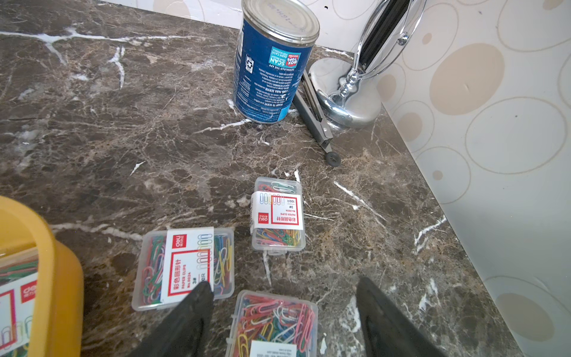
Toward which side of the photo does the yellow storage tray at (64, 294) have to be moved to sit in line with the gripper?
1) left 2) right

2

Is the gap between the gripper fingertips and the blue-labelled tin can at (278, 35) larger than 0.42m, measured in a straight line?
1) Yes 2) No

2

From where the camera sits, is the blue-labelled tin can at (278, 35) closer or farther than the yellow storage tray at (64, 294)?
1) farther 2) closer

1

